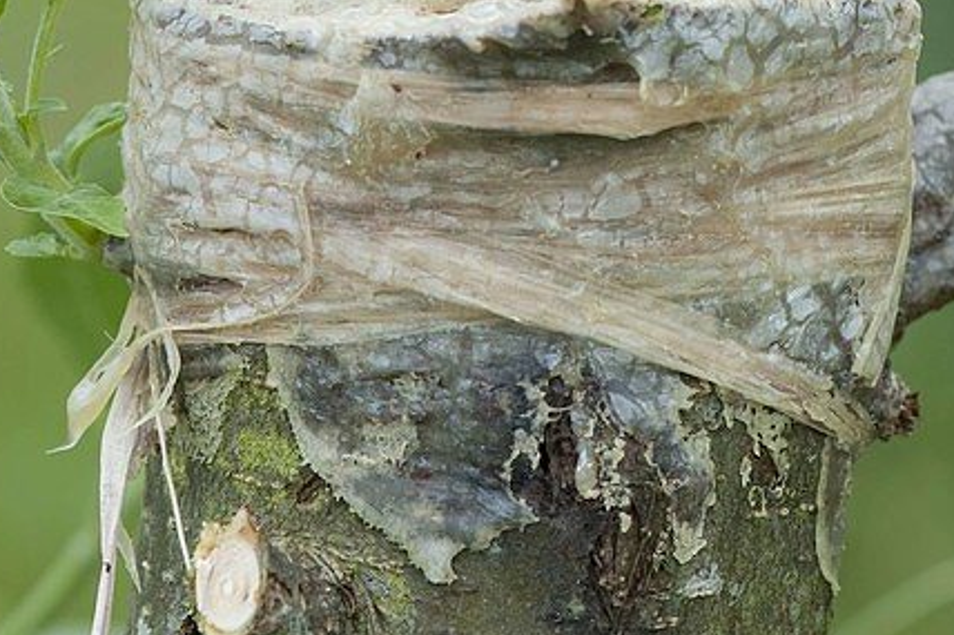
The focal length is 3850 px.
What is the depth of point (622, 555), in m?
0.53
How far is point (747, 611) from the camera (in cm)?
54.5
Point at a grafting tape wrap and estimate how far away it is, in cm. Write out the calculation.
Position in the image: (531, 130)
Opposite edges: (134, 94), (906, 168)
Apparent size = √((906 − 134)² + (168 − 94)²) = 776 px
Actual size ≈ 10.8 cm
Depth = focal length × actual size ÷ apparent size = 3850 × 10.8 ÷ 776 = 53.6 cm
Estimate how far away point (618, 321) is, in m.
0.53
